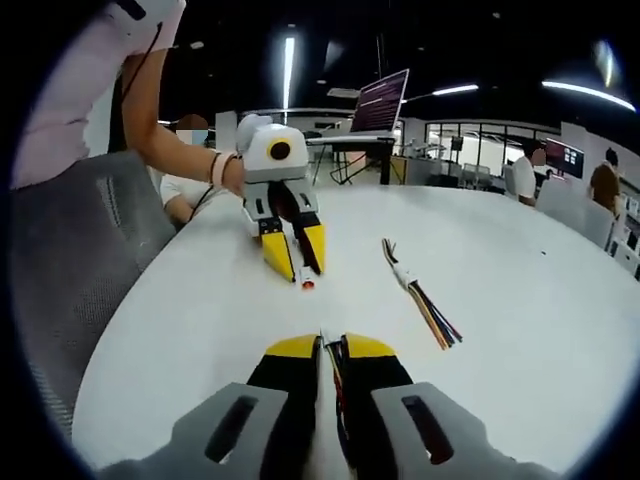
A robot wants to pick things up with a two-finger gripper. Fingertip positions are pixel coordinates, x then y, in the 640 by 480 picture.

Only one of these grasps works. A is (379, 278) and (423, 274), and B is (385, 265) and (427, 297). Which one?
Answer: A

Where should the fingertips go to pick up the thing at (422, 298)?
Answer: [[391, 285], [421, 280]]

